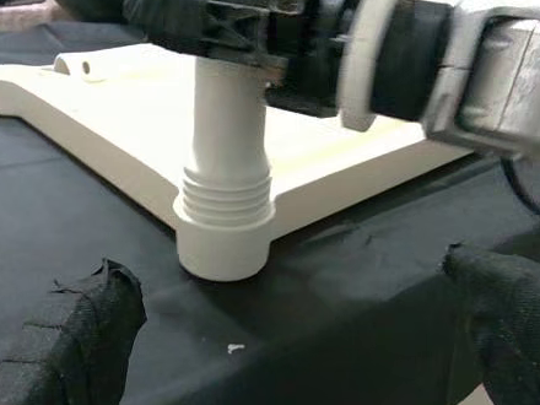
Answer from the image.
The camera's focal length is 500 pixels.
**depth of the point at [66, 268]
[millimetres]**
Depth: 278 mm.

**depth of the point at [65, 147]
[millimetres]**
Depth: 412 mm.

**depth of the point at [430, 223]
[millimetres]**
Depth: 352 mm.

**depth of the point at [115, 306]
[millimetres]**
Depth: 88 mm.

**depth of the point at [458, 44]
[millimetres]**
Depth: 176 mm.

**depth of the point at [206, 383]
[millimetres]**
Depth: 215 mm.

